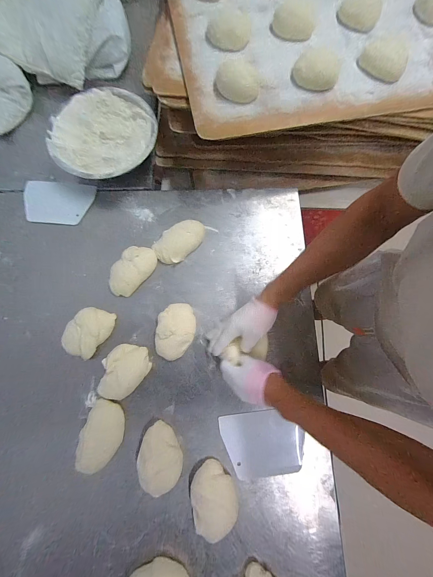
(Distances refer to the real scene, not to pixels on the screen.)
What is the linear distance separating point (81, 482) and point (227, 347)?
404 mm

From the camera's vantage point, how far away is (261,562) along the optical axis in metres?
0.436

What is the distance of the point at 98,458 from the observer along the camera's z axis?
18.43 inches

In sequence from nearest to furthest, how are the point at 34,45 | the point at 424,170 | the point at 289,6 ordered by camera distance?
the point at 424,170 < the point at 289,6 < the point at 34,45

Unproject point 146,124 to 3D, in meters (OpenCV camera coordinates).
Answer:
(-0.186, -0.437, 0.618)

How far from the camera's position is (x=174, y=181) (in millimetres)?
730

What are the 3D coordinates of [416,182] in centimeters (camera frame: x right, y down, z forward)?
(24.7, -13.0, 27.7)

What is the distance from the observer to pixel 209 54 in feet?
1.919

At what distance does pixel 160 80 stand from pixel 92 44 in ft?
1.103

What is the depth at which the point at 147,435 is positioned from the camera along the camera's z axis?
0.479 m

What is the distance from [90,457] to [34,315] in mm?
352

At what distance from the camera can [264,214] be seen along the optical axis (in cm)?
62.0

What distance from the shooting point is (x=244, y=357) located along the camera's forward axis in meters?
0.465

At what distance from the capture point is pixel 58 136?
2.012 ft

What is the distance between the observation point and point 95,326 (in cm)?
51.6

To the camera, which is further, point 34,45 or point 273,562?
point 34,45

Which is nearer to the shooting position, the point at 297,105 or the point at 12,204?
the point at 297,105

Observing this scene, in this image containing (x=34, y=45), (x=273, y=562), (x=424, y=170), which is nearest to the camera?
(x=424, y=170)

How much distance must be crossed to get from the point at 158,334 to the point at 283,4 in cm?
93.2

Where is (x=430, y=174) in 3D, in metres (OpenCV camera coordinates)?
(0.248, -0.133, 0.260)

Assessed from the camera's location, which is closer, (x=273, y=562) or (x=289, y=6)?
(x=273, y=562)

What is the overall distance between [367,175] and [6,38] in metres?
1.160

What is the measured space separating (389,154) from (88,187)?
884 millimetres
